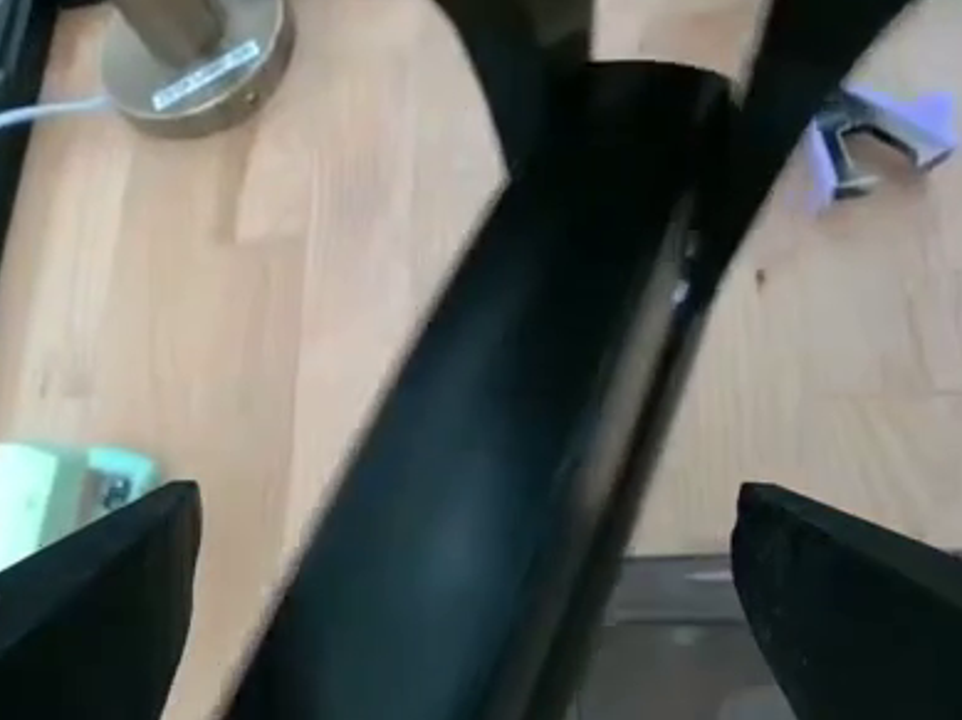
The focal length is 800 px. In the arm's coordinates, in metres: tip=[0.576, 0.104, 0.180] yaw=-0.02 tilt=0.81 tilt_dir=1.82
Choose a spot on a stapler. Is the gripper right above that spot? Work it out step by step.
Stapler: at (579, 337)
Going straight down, the gripper lands at: (458, 506)
Gap right in the image ~ 0.018 m
Gap up in the image ~ 0.022 m
Image right, in the arm's axes = (cos(yaw), sin(yaw)) = (cos(-0.02), sin(-0.02)) = (1.000, -0.020)
Image up, in the arm's axes = (-sin(yaw), cos(yaw)) = (0.020, 1.000)
Move = gap right * image right + gap up * image up = 0.018 * (1.000, -0.020) + 0.022 * (0.020, 1.000) = (0.018, 0.022) m
Target = tip + move = (0.576, 0.104) + (0.018, 0.022) = (0.594, 0.126) m
Distance to move = sqrt(0.018**2 + 0.022**2) = 0.028 m
Lined up (within 0.02 m)? 0.028 >= 0.02, so no
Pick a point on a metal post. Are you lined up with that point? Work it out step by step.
Metal post: at (174, 13)
Going straight down, the gripper lands at: (458, 506)
Gap right in the image ~ -0.140 m
Gap up in the image ~ 0.259 m
Image right, in the arm's axes = (cos(yaw), sin(yaw)) = (cos(-0.02), sin(-0.02)) = (1.000, -0.020)
Image up, in the arm's axes = (-sin(yaw), cos(yaw)) = (0.020, 1.000)
Move = gap right * image right + gap up * image up = -0.140 * (1.000, -0.020) + 0.259 * (0.020, 1.000) = (-0.135, 0.262) m
Target = tip + move = (0.576, 0.104) + (-0.135, 0.262) = (0.441, 0.366) m
Distance to move = sqrt((-0.135)**2 + 0.262**2) = 0.295 m
Lined up (within 0.02 m)? 0.295 >= 0.02, so no
